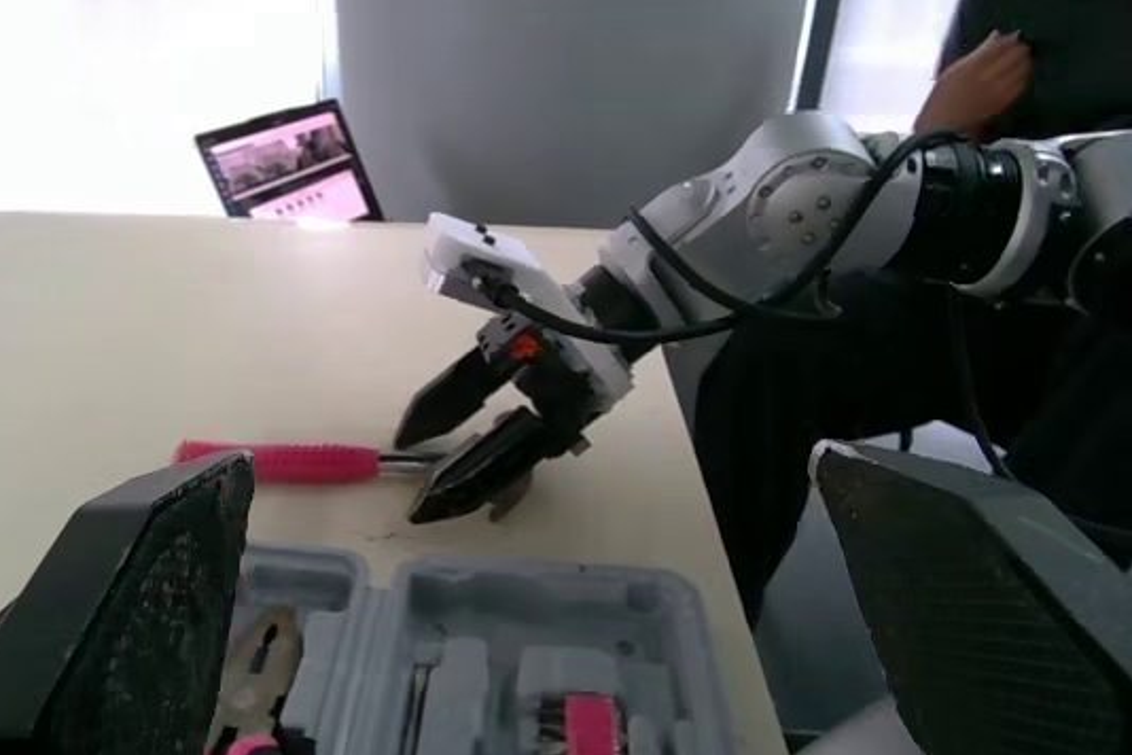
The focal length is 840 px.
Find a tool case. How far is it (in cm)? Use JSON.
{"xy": [516, 635], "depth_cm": 30.4}
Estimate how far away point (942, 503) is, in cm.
7.7
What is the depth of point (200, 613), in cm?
8.2
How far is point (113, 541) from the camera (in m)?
0.068
